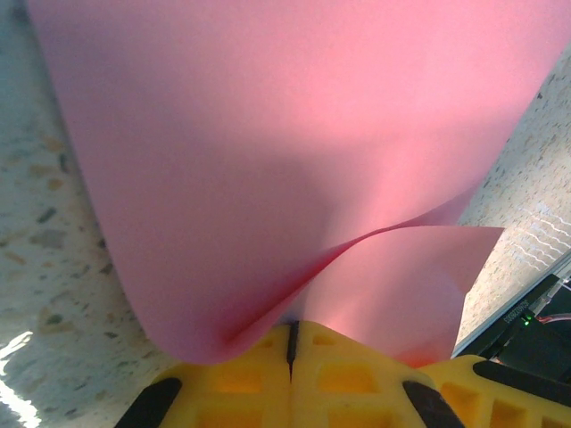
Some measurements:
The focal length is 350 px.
[request] Depth reading at the surface at [71, 399]?
[reply] 6.0cm
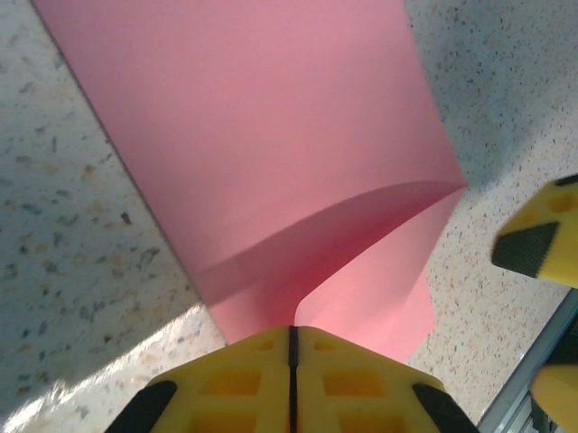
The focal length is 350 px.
[request] Depth reading at the surface at [42, 397]?
[reply] 8.7cm
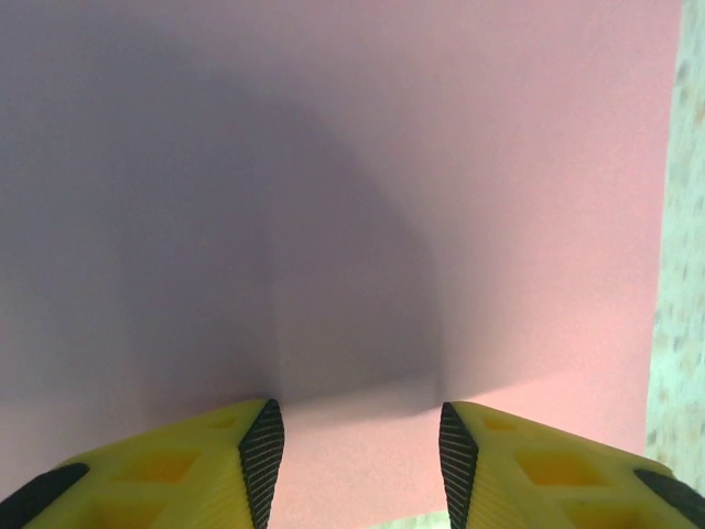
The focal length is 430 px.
[request] Depth reading at the surface at [438, 238]?
[reply] 9.1cm
